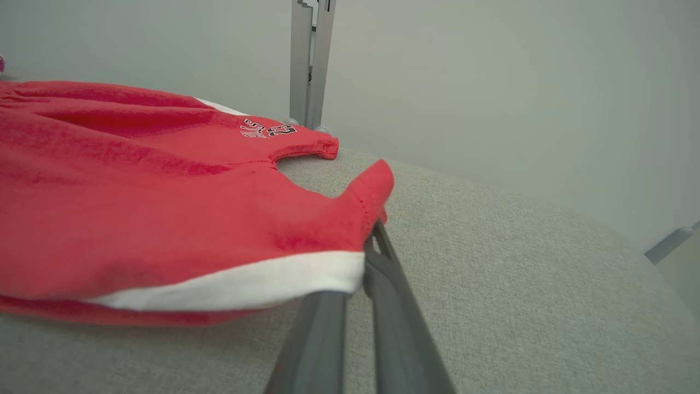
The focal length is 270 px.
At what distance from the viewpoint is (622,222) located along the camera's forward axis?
0.636 metres

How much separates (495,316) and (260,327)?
0.158 m

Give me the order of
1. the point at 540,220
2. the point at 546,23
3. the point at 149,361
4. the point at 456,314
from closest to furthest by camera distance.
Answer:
1. the point at 149,361
2. the point at 456,314
3. the point at 540,220
4. the point at 546,23

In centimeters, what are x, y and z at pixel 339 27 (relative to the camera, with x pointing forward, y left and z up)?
(50.1, 2.1, 31.5)

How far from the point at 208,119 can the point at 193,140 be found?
0.138ft

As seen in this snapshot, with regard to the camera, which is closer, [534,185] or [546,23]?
[546,23]

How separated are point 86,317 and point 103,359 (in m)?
0.025

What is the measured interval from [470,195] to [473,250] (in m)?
0.090

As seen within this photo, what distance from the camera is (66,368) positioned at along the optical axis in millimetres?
119

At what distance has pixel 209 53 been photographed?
572 millimetres

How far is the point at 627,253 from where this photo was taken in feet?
0.965

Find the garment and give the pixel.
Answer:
[137,219]

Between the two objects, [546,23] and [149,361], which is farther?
[546,23]

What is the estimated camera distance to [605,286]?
23.8 cm

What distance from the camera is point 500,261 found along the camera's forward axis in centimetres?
23.1

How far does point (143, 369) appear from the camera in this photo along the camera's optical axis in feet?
0.414

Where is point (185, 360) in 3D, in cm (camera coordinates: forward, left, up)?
(13.3, 8.3, -8.3)

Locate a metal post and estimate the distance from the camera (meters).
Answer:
(304, 58), 0.548 meters

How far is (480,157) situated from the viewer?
603mm
